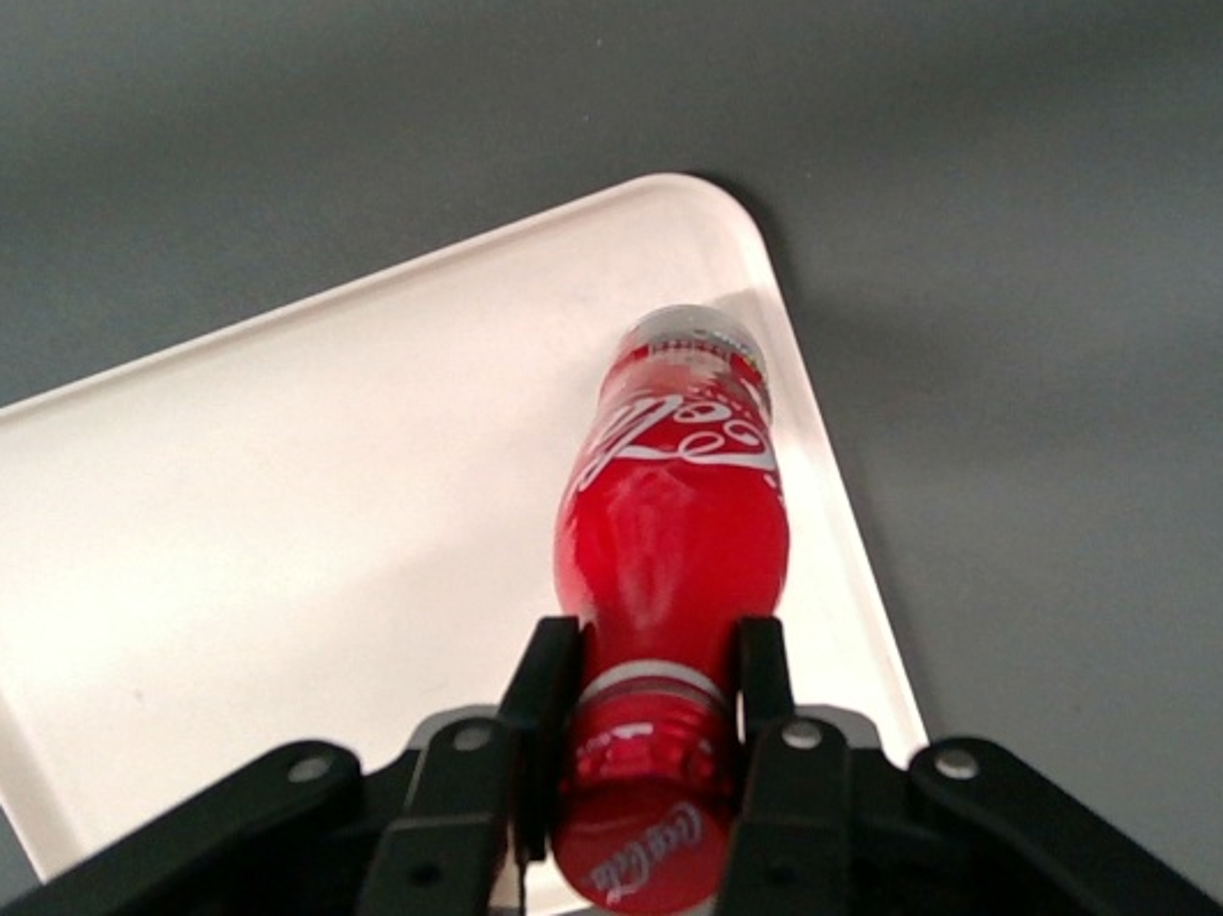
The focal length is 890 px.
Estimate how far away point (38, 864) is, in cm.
36.8
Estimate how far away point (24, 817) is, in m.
0.37
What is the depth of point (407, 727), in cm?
35.4
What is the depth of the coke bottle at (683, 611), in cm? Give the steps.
Physical span ≈ 3.9 cm
Opposite edges: (563, 610), (771, 612)
Span in pixels = sqrt((771 - 563)^2 + (612 - 610)^2) = 208 px
Depth = focal length * physical span / span in pixels = 890 * 3.9 / 208 = 16.7 cm
